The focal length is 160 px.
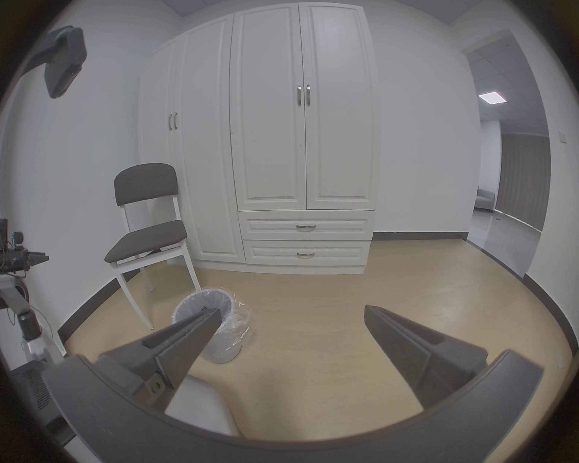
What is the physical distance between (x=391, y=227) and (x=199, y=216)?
1645 mm

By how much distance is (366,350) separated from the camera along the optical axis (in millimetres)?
512

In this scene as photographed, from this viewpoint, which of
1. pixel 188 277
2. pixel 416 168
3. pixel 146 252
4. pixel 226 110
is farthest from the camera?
pixel 416 168

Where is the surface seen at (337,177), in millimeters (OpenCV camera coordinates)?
(254, -285, 769)

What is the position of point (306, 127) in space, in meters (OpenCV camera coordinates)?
(0.087, -0.518, 0.691)

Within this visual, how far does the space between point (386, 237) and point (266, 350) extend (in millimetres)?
1449

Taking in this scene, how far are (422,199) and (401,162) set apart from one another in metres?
0.42

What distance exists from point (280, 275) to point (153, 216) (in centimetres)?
107.3

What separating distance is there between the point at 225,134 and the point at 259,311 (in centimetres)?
95.8

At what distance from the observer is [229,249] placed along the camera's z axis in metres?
1.01

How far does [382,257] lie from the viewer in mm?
1168

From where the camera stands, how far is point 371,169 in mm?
731

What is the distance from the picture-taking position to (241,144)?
749 mm

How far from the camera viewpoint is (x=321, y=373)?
45.1cm

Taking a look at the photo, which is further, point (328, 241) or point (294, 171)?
point (328, 241)

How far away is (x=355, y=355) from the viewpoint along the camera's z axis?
0.50 meters

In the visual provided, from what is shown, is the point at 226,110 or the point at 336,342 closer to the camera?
the point at 336,342

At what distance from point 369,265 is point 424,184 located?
3.226 feet

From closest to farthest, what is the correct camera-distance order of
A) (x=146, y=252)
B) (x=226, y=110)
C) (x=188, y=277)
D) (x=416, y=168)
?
(x=146, y=252) < (x=226, y=110) < (x=188, y=277) < (x=416, y=168)

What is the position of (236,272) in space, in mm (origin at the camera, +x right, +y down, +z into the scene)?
(-377, 292, 1073)

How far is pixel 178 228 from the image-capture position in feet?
2.21

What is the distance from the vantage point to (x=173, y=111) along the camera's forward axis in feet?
2.22

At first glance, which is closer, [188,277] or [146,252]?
[146,252]
